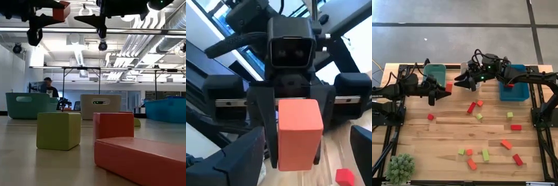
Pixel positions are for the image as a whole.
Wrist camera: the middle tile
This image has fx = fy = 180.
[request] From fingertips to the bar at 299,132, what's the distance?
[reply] Looks like 22 mm.
